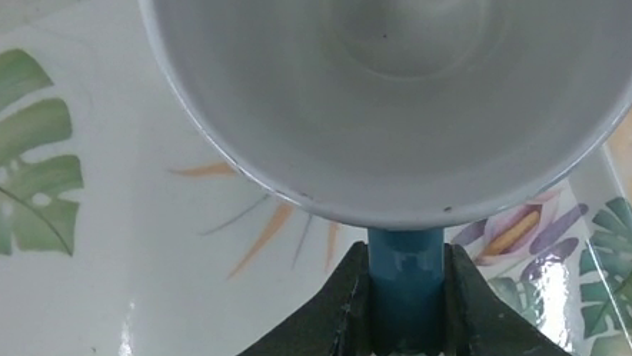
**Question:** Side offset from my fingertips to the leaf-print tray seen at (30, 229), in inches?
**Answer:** Left 4.7in.

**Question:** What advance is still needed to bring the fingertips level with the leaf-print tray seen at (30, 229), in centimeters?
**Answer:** 3.1cm.

